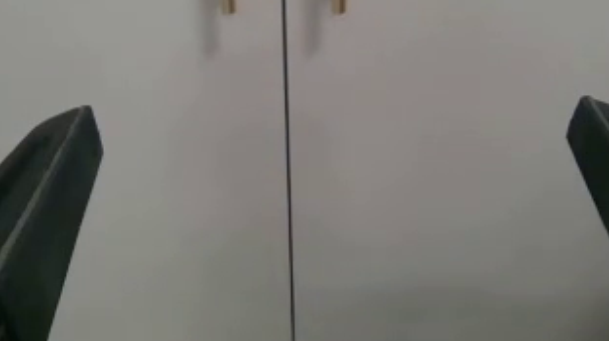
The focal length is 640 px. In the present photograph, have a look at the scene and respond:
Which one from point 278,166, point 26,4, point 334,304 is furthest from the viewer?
point 334,304

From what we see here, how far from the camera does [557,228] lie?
63.7 cm

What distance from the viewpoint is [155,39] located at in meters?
0.495

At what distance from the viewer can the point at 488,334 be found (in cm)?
74.0

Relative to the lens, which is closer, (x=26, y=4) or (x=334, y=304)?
(x=26, y=4)

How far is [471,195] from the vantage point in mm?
606

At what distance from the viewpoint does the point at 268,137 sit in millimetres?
557

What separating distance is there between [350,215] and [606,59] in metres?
0.260

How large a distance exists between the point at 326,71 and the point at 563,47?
0.189 m

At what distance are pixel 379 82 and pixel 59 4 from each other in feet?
0.844

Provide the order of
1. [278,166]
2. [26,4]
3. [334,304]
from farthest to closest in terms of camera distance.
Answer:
[334,304] → [278,166] → [26,4]

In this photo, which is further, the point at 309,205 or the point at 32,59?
the point at 309,205

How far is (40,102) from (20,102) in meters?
0.016

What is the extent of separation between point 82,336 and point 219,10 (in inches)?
17.09

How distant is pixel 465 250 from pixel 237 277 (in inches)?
9.28

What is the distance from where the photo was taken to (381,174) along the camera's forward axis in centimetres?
58.6

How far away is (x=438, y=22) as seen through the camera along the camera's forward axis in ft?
1.617

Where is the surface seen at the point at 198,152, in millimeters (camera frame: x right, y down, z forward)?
(-96, -16, 565)

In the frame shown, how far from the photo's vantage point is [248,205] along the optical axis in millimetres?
606

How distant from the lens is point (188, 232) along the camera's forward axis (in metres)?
0.626

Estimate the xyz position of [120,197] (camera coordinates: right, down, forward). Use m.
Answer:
(-0.174, 0.025, 0.595)

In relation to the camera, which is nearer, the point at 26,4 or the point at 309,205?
the point at 26,4

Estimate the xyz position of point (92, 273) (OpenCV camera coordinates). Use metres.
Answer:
(-0.220, 0.107, 0.657)
